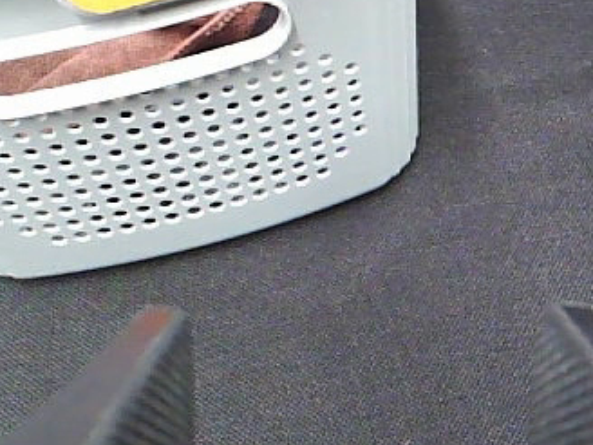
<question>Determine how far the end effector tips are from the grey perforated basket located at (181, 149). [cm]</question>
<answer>26.2</answer>
